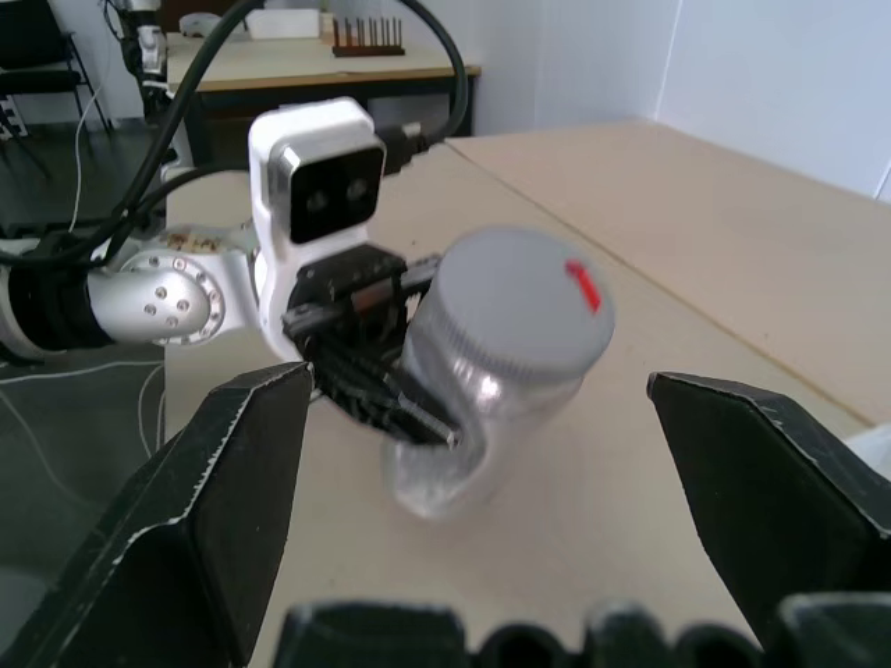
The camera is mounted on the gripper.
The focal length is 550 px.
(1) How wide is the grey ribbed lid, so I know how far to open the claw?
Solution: 5.3 cm wide.
